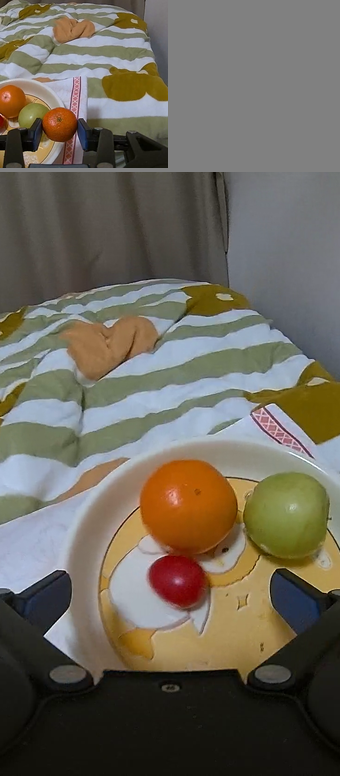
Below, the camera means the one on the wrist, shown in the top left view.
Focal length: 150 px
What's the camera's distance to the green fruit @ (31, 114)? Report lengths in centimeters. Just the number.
21.4

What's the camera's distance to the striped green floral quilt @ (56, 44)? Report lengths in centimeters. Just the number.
72.0

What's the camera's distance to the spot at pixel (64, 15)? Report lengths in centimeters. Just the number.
84.9

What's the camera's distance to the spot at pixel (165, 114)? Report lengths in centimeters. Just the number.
37.3

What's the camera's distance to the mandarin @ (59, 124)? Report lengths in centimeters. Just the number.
12.4

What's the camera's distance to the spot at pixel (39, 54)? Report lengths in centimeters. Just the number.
64.1

